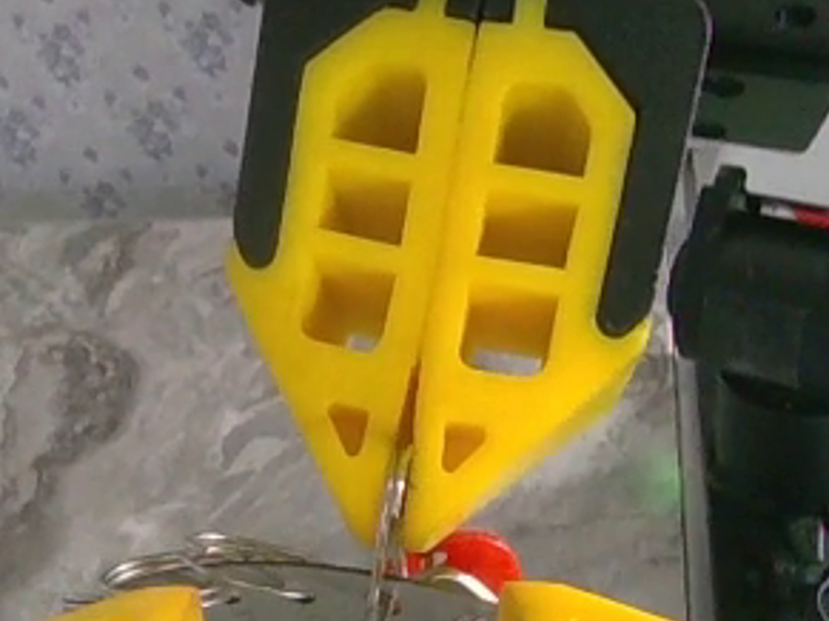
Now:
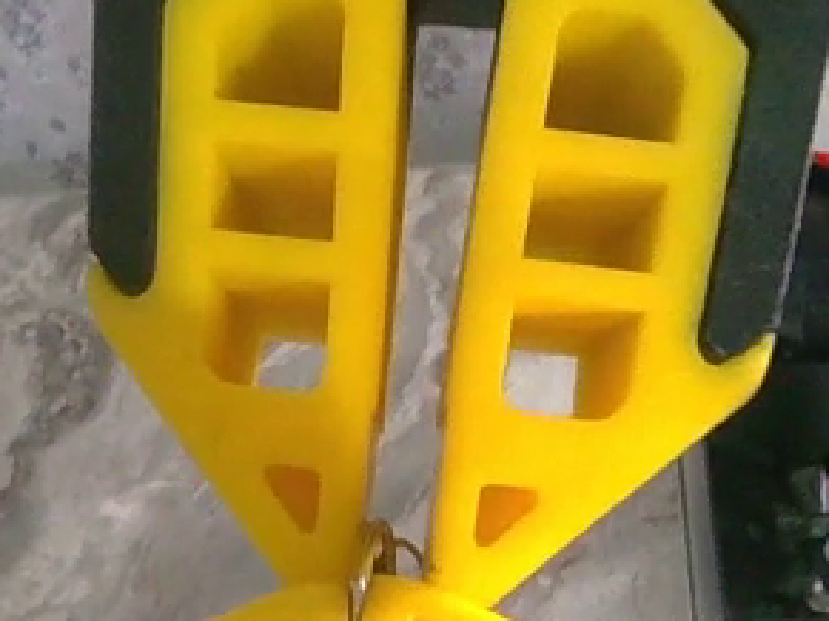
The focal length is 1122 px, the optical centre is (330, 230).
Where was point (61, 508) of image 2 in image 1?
[81, 524]
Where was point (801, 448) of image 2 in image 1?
[802, 499]
